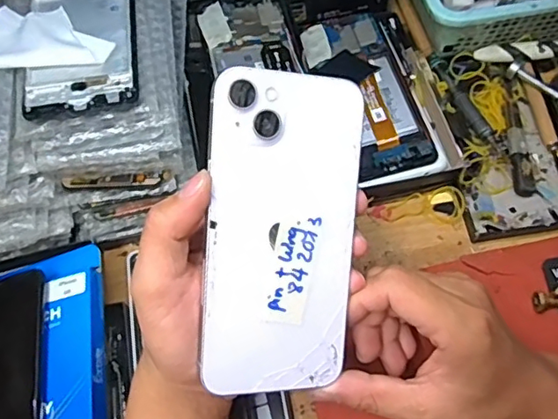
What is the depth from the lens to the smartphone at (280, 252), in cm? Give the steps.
Opposite edges: (291, 72), (268, 392)
Real size across the line of sight ~ 16.0 cm
Size in pixels = sqrt((291 - 268)**2 + (392 - 72)**2) = 321 px
Focal length ~ 560 px
Depth = focal length * real size / size in pixels = 560 * 16.0 / 321 = 27.9 cm
